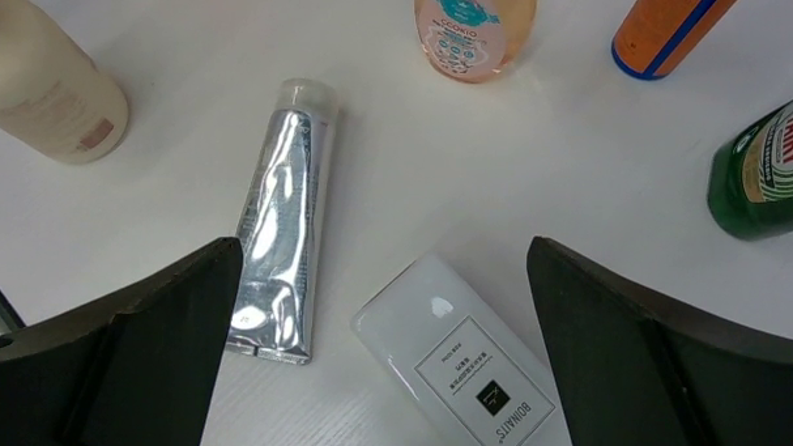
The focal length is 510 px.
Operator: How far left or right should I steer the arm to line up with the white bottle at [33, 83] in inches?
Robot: 8.6 in to the left
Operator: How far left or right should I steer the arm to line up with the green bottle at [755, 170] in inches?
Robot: 9.8 in to the right
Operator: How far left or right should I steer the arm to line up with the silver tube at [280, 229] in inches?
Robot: 2.9 in to the left
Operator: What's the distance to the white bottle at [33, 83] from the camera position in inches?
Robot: 12.4 in
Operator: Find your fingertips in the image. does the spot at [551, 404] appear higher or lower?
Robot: lower
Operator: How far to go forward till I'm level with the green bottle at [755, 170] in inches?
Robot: 5.6 in
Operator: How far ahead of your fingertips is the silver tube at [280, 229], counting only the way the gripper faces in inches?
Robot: 4.9 in
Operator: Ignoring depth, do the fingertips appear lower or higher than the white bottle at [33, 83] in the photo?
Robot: lower
